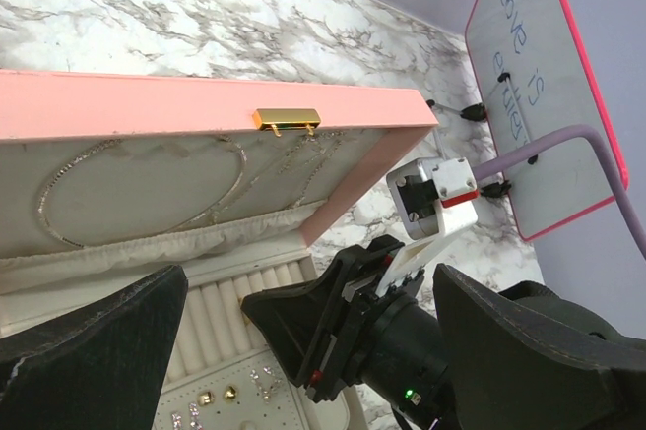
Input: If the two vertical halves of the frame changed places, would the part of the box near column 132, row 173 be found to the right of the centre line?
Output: yes
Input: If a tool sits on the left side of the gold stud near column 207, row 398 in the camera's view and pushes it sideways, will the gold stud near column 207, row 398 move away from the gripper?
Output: no
